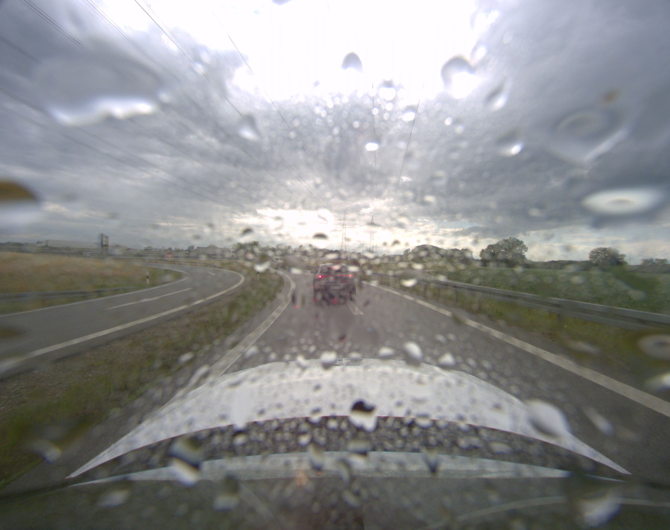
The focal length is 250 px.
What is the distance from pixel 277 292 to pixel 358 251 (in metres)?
11.3

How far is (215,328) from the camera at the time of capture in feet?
20.0

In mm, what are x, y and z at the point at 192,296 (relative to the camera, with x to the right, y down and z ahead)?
(-6766, 1520, 11522)

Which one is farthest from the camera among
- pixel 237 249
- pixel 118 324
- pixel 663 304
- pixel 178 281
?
pixel 237 249

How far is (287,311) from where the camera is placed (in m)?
8.20

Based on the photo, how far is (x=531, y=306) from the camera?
5633 mm

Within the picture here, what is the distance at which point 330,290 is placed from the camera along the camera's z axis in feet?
31.6

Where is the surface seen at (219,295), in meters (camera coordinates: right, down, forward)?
(-5.54, 1.47, 11.59)

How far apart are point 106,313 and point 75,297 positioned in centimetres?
597

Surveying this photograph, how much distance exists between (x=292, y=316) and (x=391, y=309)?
3131mm

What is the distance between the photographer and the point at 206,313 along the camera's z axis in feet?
24.8

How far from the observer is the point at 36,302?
11.0 meters

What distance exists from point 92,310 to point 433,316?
11.0 metres

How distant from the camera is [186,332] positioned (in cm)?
576

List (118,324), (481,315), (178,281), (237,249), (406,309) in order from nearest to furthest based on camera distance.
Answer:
1. (118,324)
2. (481,315)
3. (406,309)
4. (178,281)
5. (237,249)

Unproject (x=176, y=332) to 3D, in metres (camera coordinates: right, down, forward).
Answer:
(-3.71, 1.55, 5.69)

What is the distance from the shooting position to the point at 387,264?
7254cm

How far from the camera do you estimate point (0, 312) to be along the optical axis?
8.60 meters

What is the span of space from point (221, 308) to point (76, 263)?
28.6 meters

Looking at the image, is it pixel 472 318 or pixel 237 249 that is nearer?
pixel 472 318

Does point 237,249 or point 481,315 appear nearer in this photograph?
point 481,315

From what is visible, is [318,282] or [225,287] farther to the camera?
[225,287]

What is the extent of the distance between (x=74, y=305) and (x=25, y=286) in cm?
548
